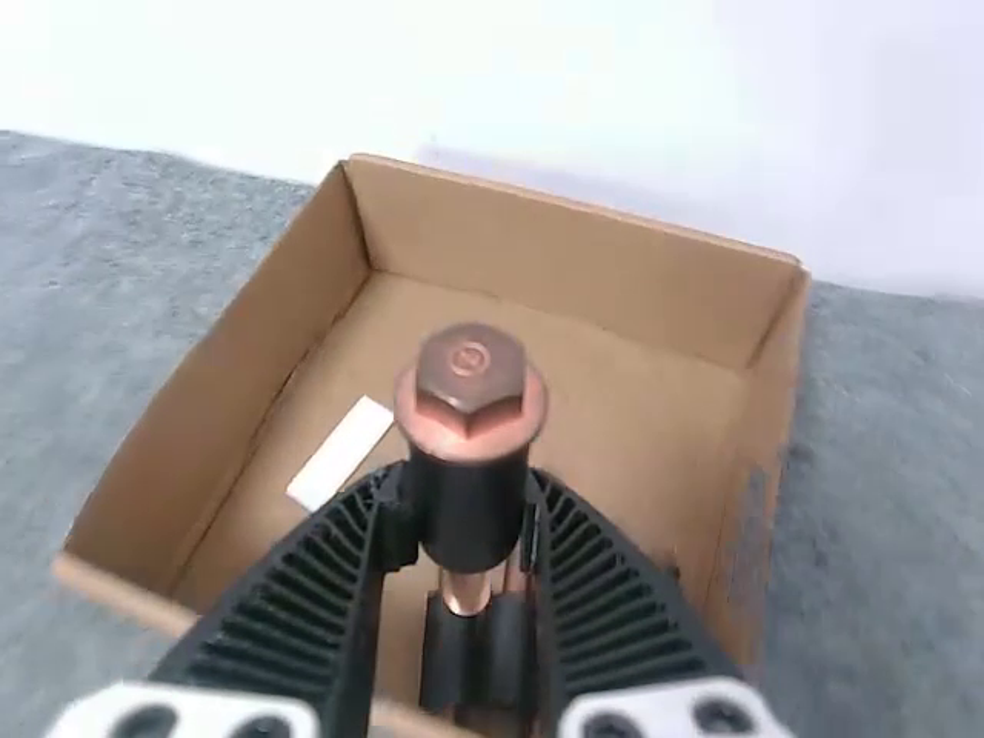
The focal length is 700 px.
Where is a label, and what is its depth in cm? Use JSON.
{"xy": [342, 449], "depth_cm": 28.2}
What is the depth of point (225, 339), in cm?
25.2
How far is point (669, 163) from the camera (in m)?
0.309
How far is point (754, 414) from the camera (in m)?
0.273
